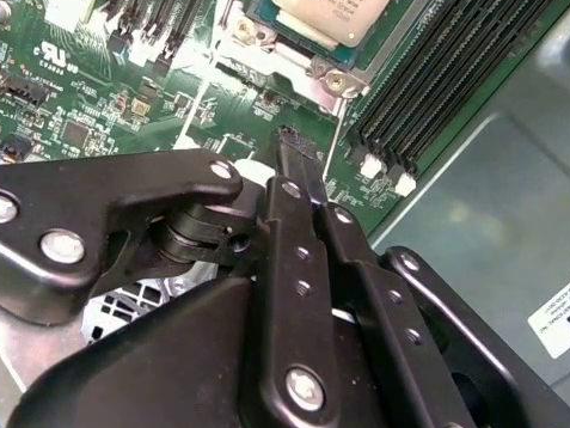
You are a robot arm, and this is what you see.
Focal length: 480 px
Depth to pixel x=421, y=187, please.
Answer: Its depth is about 24.5 cm.
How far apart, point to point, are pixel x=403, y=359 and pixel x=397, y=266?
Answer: Looks like 4.2 cm.
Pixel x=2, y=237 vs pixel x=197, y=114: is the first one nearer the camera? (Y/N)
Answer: Y
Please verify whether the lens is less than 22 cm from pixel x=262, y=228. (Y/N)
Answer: Y
